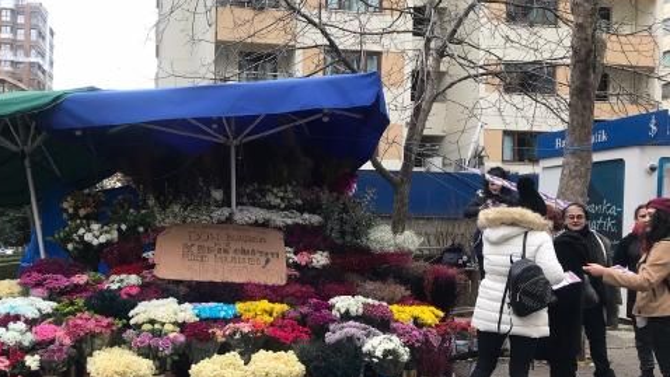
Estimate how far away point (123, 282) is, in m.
7.455
